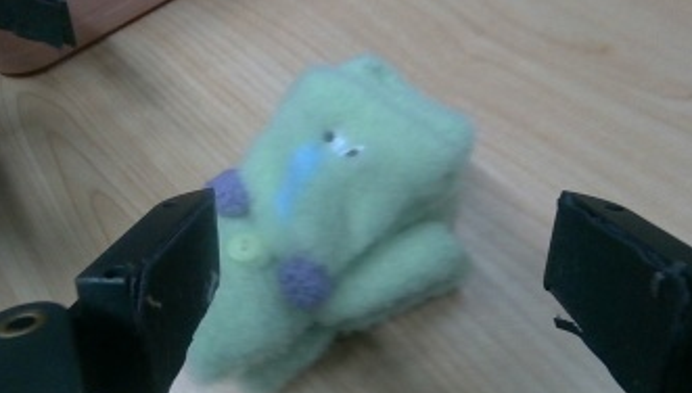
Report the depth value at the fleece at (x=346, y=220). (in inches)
5.6
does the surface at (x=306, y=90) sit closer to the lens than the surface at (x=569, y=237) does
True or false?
false
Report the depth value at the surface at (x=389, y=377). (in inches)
6.1
